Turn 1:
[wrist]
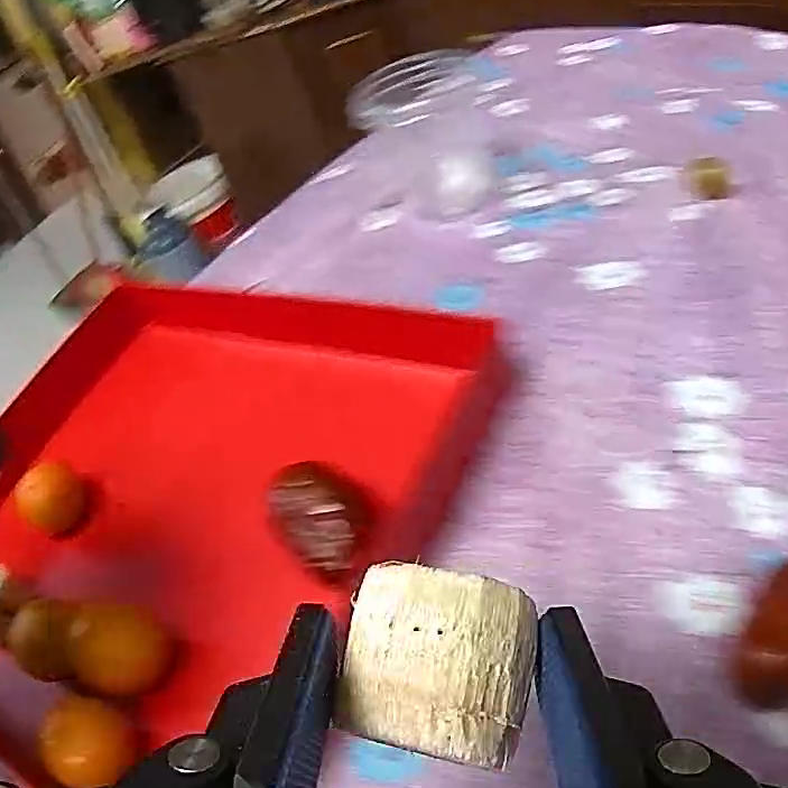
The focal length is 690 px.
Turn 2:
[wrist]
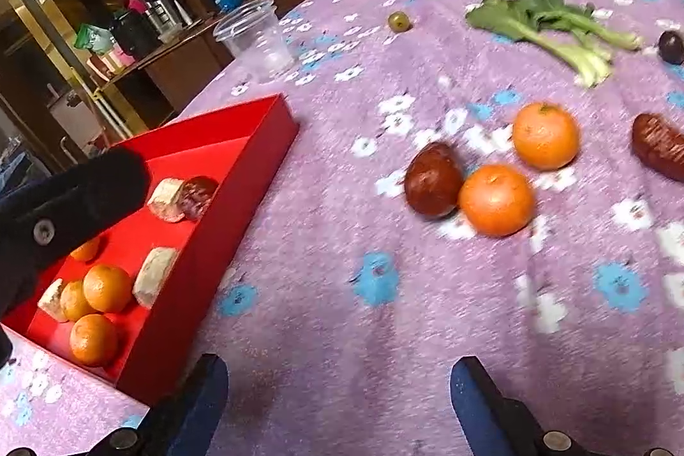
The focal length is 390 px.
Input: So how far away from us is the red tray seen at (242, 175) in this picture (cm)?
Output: Approximately 24.3 centimetres
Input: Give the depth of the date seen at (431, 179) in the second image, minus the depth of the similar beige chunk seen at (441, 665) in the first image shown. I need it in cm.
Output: 6.5 centimetres
